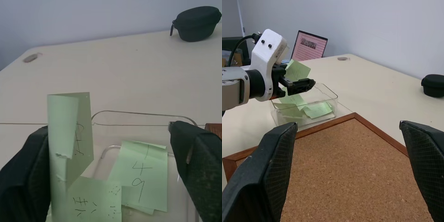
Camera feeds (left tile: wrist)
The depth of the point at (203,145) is 68mm.
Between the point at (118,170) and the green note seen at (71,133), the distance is 149mm.
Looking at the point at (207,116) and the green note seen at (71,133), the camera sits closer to the green note seen at (71,133).
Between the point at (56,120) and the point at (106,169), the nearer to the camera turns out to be the point at (56,120).
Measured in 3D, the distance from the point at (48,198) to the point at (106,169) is 146mm.
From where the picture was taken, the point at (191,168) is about 74mm away.
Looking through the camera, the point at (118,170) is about 203mm away.
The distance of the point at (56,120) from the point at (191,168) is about 57mm.
